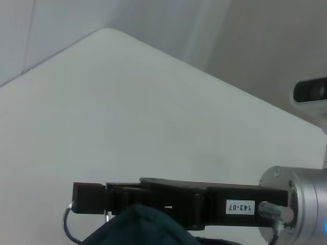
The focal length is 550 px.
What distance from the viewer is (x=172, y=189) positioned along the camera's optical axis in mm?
387

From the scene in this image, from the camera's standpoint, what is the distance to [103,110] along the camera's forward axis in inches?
26.34

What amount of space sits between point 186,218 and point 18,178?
0.716 feet

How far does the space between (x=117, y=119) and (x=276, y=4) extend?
0.924 meters

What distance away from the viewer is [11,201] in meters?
0.510

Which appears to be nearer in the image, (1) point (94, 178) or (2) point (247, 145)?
(1) point (94, 178)

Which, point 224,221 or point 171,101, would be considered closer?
point 224,221

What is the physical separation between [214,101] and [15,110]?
28.0 cm

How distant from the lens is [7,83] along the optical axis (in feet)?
2.122

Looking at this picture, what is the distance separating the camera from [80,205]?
1.269 feet

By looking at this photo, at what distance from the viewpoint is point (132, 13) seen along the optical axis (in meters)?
0.900

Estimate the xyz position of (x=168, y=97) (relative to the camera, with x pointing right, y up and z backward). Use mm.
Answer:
(6, 34, -739)

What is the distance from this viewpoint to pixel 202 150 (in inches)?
26.33

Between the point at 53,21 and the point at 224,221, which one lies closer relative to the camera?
the point at 224,221

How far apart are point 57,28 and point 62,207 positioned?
261mm

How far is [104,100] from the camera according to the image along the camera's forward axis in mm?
684

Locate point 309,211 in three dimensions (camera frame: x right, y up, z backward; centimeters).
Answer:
(10.2, -6.2, -39.2)

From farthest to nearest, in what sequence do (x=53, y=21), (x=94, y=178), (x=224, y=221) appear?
1. (x=53, y=21)
2. (x=94, y=178)
3. (x=224, y=221)

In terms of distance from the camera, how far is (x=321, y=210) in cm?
39.5

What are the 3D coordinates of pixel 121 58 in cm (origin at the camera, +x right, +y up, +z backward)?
(-5.9, 9.0, -77.6)

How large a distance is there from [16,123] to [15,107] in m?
0.026

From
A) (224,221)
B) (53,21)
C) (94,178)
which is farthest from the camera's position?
(53,21)

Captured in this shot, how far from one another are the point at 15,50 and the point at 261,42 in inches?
39.66
